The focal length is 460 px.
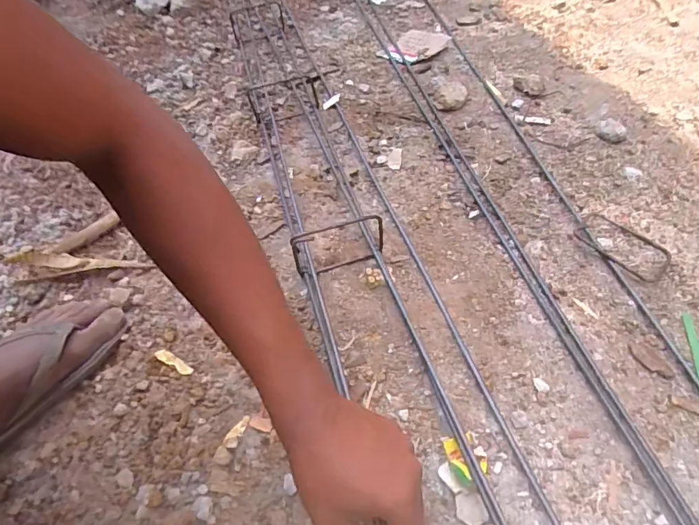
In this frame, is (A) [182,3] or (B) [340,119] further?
(A) [182,3]

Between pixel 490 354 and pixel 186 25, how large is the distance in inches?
47.33

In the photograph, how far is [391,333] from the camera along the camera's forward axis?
0.536 m

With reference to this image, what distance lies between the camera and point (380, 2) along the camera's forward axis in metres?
1.230

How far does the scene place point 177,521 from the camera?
0.446 m

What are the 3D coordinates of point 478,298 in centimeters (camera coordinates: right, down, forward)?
(15.8, 4.4, 55.5)

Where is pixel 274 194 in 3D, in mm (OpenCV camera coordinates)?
(-115, -107, 739)

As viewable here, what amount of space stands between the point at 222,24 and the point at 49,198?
674 mm

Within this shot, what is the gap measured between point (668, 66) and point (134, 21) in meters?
1.319

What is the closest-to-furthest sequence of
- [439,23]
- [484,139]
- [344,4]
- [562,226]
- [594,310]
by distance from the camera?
[594,310], [562,226], [484,139], [439,23], [344,4]

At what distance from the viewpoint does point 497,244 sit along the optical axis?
613 millimetres

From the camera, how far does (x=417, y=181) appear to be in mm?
725

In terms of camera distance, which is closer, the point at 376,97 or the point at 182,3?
the point at 376,97

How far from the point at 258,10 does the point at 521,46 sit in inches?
26.13

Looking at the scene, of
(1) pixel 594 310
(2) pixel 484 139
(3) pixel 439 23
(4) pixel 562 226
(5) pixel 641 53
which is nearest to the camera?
(1) pixel 594 310

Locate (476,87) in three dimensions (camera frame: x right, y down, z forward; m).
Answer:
(0.243, -0.334, 0.870)

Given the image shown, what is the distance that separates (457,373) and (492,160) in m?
0.392

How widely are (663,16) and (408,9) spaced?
0.569m

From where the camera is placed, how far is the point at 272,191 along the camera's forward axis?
0.747 metres

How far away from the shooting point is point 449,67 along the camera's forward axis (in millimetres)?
937

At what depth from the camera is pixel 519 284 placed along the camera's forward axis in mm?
565

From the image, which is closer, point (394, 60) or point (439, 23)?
point (394, 60)

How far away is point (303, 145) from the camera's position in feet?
2.716
